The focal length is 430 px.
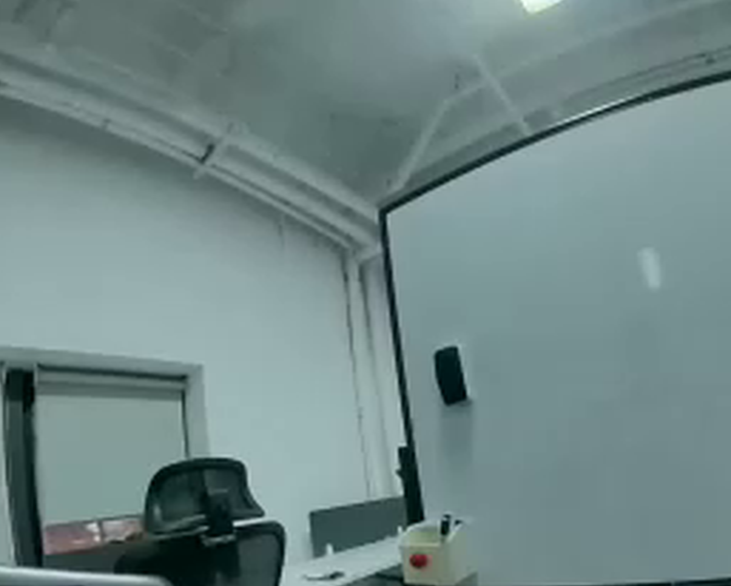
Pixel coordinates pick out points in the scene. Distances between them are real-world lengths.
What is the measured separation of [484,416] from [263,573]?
2.913ft

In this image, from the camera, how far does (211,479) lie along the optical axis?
43.91 inches

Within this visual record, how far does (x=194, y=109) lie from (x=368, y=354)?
1.792 metres

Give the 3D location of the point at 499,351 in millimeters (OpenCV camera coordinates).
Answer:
(248, 101, 786)

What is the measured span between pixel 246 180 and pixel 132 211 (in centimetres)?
62.5

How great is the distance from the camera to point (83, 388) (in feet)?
6.168

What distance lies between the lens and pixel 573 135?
32.36 inches

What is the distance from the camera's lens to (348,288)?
10.679ft

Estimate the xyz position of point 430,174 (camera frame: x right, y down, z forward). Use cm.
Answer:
(44.7, -86.5, 327.6)

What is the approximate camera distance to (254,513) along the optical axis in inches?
45.45

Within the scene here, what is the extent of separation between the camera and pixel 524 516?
2.136ft

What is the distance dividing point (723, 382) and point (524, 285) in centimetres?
39.3

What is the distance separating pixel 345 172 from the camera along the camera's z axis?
3417mm

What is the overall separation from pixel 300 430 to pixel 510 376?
1966mm

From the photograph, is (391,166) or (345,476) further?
(391,166)

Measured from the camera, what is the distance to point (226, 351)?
2357 millimetres

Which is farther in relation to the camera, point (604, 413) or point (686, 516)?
point (604, 413)

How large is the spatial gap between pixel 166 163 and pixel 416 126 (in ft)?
5.629

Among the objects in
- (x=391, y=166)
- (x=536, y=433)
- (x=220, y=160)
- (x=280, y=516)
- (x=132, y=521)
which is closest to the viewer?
(x=536, y=433)

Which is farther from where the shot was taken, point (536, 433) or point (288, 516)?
point (288, 516)

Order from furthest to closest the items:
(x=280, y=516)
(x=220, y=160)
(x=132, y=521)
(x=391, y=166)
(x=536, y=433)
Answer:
(x=391, y=166) > (x=220, y=160) > (x=280, y=516) > (x=132, y=521) > (x=536, y=433)

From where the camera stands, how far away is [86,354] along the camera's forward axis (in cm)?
182.2

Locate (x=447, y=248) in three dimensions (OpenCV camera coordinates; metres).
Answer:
(0.170, -0.097, 0.938)
